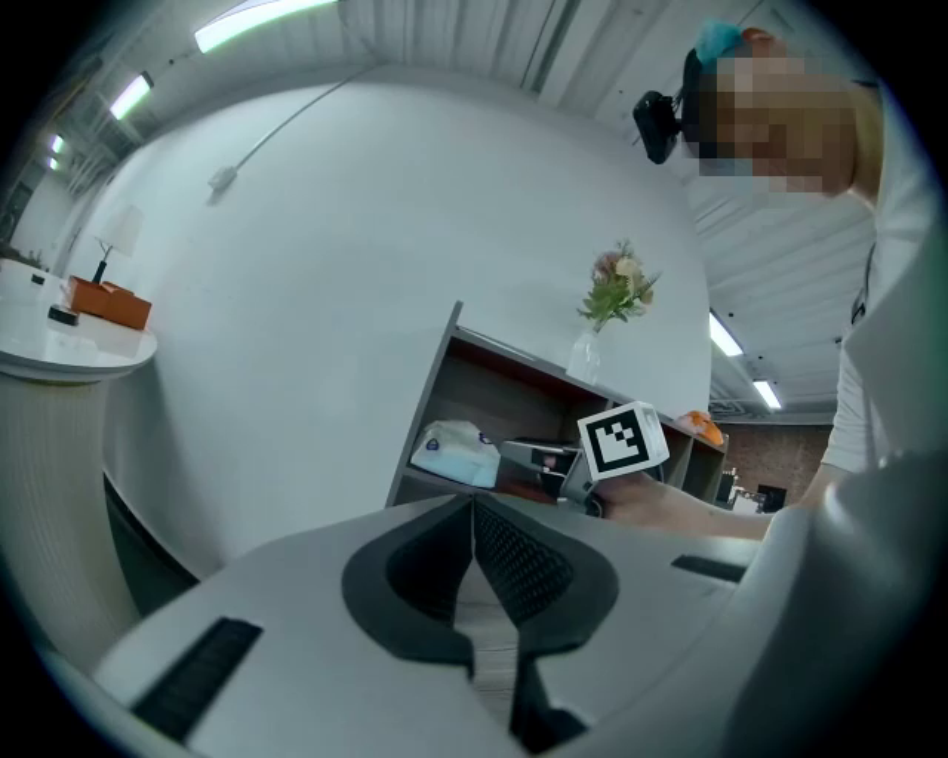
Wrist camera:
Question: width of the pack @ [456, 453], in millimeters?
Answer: 89 mm

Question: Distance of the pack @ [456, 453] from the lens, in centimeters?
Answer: 31.8 cm

